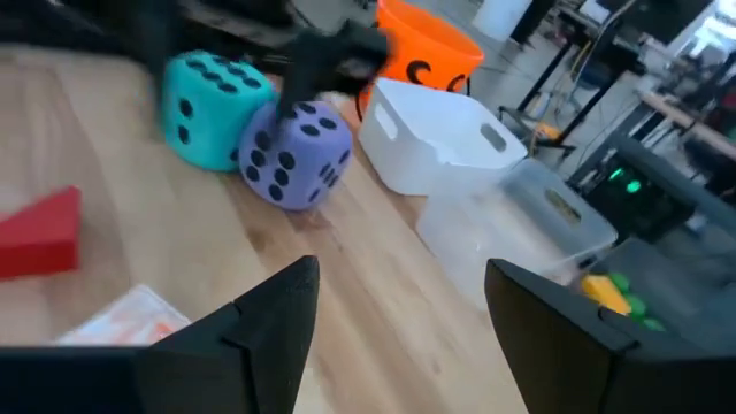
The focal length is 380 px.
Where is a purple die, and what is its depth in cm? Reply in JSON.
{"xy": [292, 168], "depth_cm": 31.6}
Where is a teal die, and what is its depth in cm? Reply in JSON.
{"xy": [219, 90], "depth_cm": 30.5}
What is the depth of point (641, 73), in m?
2.87
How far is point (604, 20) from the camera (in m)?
2.75
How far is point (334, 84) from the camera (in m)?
0.26
